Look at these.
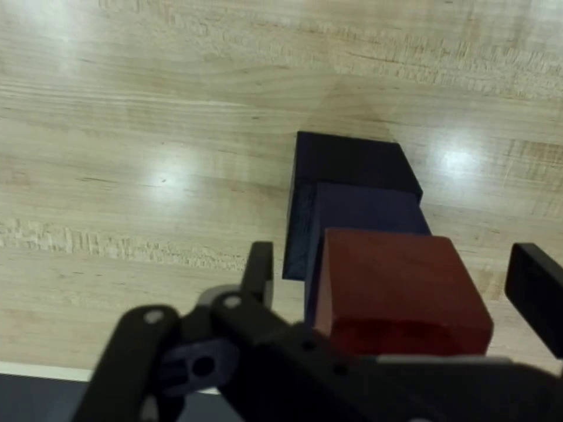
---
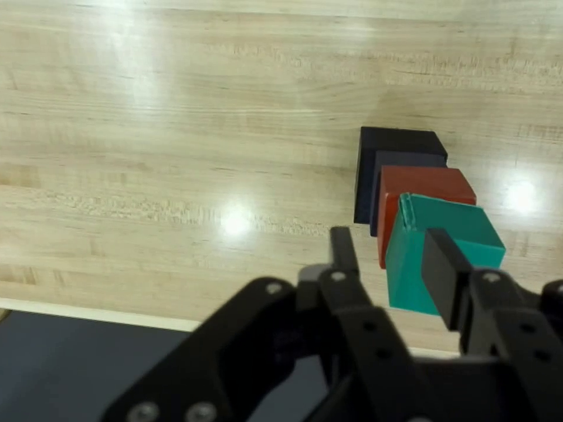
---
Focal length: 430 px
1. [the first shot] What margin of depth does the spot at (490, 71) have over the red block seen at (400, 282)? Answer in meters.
Approximately 0.10 m.
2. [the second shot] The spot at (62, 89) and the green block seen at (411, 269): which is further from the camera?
The spot at (62, 89).
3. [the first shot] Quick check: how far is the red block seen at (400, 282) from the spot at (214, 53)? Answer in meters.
Approximately 0.18 m.
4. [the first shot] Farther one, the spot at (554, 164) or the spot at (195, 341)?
The spot at (554, 164).
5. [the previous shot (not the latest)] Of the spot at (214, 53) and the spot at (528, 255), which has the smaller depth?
The spot at (528, 255).
